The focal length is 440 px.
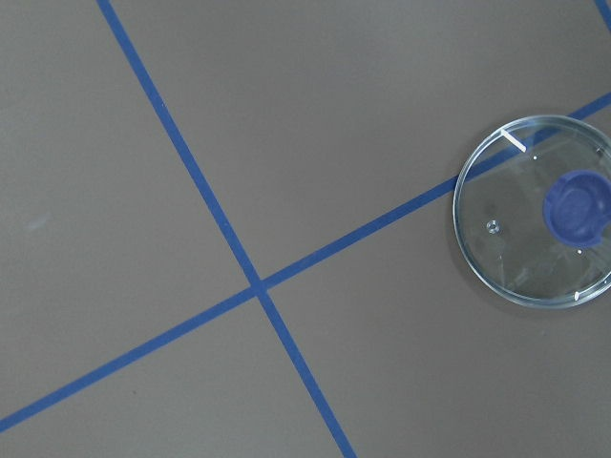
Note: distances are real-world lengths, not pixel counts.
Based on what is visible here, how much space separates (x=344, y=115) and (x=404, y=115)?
0.055 meters

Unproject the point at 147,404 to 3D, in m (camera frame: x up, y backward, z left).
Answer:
(-0.154, -0.392, 0.140)

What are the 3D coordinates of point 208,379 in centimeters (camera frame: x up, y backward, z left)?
(-13.2, -39.4, 8.6)

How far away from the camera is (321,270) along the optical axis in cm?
39.8

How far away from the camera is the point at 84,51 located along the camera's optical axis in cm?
39.3

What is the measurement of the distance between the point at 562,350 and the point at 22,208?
502mm

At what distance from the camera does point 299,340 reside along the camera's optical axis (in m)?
0.397

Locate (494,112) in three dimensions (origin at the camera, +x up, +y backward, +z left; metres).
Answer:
(0.108, -0.404, -0.172)

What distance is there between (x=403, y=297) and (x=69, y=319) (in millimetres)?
298

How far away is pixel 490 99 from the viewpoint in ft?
1.324

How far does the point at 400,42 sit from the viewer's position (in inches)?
15.82

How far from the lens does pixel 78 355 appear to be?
0.391 meters

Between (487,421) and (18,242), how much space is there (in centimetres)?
44.9

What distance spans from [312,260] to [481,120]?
199 millimetres

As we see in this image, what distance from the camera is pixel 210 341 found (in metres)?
0.394

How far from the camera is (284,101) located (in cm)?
39.8

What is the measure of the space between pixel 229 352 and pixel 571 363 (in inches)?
12.23

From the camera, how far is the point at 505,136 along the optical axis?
40.3cm
